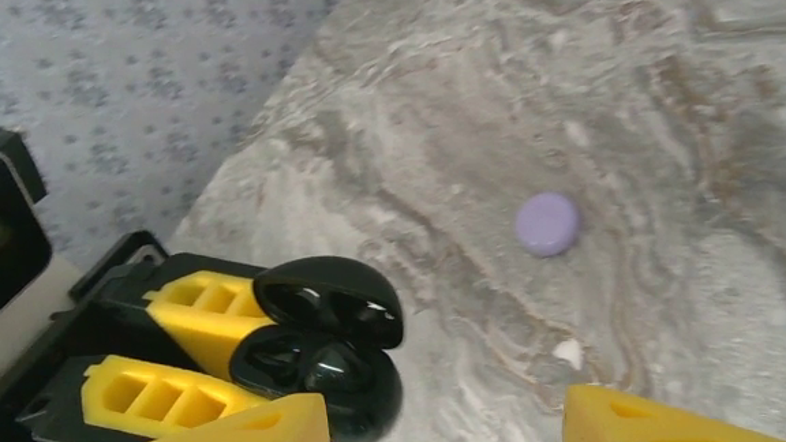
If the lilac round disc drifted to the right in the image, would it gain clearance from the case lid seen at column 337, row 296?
Yes
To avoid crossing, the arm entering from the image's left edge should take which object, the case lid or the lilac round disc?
The case lid
